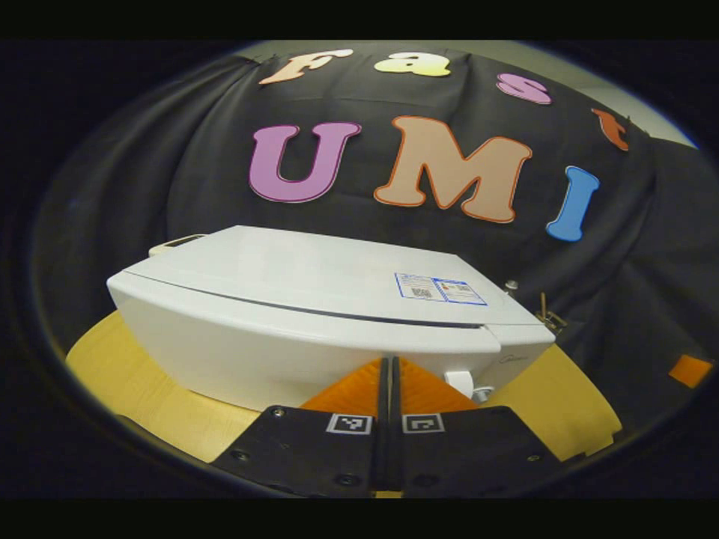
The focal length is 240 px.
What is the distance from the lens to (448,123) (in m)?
0.465

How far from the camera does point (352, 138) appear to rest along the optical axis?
53.6cm

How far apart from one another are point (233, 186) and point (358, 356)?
0.683m

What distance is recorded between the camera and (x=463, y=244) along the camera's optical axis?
21.79 inches

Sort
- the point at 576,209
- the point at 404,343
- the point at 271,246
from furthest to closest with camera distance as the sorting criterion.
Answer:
1. the point at 576,209
2. the point at 271,246
3. the point at 404,343

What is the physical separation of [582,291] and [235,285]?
827 millimetres

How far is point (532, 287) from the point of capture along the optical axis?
0.538 metres

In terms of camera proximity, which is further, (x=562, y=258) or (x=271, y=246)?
(x=562, y=258)

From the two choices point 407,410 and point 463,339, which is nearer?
point 407,410

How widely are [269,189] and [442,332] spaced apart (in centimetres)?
61.8

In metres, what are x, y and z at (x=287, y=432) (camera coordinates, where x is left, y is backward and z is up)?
(0.028, -0.065, -0.066)

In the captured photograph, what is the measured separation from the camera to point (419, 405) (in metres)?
0.091

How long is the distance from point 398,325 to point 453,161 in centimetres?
51.6

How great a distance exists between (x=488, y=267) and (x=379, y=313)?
50.9 cm

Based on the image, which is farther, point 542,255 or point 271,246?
point 542,255

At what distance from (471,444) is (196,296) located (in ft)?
0.607

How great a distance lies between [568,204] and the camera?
1.410 ft

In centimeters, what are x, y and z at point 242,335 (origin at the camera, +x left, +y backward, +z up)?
(7.6, -13.5, -4.7)

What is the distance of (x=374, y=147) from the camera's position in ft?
1.781

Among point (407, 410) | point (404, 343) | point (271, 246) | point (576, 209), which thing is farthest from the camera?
point (576, 209)

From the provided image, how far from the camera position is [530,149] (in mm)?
408

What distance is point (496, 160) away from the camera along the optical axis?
0.443 m

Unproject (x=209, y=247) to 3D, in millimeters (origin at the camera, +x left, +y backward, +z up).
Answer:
(173, -234, 28)
